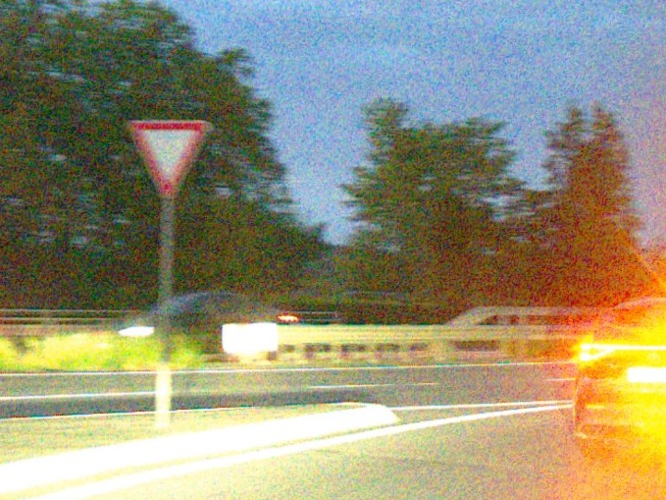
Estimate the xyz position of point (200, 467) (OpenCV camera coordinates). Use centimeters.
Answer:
(-119, 185, 1415)

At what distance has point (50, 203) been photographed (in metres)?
49.6

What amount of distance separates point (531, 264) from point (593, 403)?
202 ft

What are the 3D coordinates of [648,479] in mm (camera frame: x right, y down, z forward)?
(2903, 2020, 14793)

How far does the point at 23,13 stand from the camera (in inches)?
2183

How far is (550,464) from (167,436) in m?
3.74

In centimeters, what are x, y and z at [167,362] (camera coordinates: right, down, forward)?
(-313, 203, 2968)

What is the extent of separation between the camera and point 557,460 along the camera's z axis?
627 inches

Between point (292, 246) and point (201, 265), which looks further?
point (292, 246)

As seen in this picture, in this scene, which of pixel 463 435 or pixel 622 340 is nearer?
pixel 622 340

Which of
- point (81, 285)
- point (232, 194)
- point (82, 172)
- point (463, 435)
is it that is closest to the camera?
point (463, 435)

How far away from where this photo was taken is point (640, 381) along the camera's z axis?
48.0 ft

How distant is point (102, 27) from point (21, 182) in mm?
10608

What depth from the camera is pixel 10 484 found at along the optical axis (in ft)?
38.7

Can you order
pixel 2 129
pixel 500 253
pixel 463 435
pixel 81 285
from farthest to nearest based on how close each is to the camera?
pixel 500 253 → pixel 81 285 → pixel 2 129 → pixel 463 435

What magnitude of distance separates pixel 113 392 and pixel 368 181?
180ft

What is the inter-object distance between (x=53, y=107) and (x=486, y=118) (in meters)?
31.4

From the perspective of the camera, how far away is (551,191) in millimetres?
77222

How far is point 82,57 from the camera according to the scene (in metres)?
57.2

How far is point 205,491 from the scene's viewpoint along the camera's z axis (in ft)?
41.1

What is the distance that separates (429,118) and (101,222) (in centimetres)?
2525

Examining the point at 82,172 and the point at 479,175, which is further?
the point at 479,175

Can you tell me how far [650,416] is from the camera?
1453 cm
